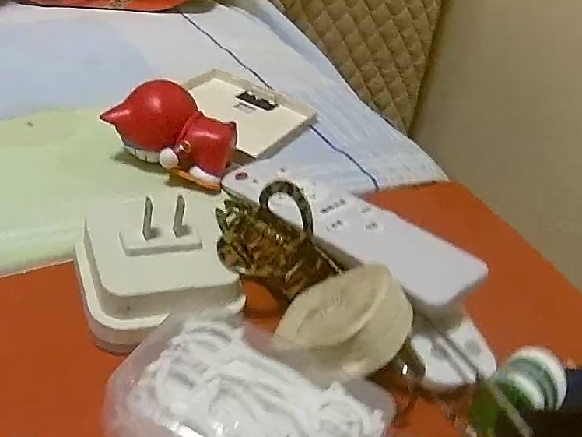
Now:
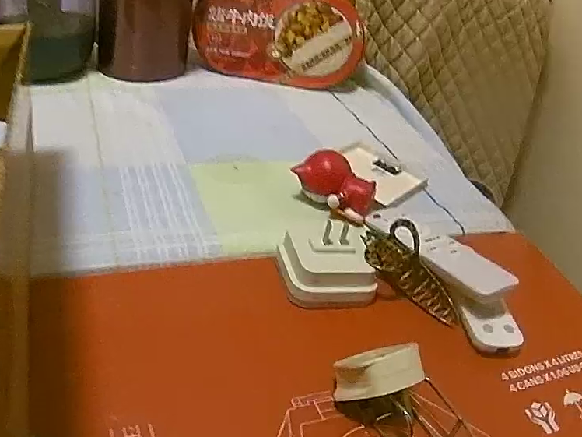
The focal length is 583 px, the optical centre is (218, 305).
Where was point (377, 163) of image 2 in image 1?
[243, 95]
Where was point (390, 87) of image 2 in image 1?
[260, 1]
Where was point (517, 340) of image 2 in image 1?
[487, 368]
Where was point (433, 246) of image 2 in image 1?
[337, 219]
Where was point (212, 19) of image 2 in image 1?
out of view
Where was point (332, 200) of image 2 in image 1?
[167, 157]
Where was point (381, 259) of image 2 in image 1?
[248, 252]
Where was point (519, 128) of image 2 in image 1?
[422, 50]
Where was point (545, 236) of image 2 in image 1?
[459, 173]
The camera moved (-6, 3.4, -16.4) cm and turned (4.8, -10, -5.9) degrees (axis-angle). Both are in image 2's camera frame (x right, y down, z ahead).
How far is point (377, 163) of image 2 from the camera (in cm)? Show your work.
Match in image 1: (243, 95)
Lens distortion: too large to triangulate
Depth: about 55.7 cm
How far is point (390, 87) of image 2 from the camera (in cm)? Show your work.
Match in image 1: (260, 1)
Lens distortion: too large to triangulate
Depth: about 68.1 cm
